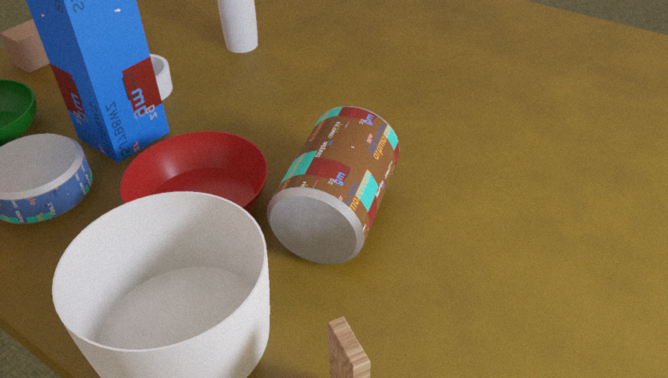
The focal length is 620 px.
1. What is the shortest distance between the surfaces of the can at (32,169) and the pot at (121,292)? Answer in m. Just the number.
0.11
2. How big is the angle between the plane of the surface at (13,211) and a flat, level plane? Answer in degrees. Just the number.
90
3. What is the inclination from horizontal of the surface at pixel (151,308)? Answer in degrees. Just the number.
0
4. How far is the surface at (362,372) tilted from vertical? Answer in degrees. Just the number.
0
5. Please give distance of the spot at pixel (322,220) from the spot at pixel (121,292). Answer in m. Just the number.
0.15
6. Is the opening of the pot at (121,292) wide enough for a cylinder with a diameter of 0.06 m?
yep
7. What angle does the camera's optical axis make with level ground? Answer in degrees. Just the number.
42
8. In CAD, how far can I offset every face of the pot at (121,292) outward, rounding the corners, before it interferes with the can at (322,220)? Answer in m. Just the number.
0.03
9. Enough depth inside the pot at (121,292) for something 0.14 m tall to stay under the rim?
nope
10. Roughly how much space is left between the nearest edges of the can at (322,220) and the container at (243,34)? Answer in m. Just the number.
0.23
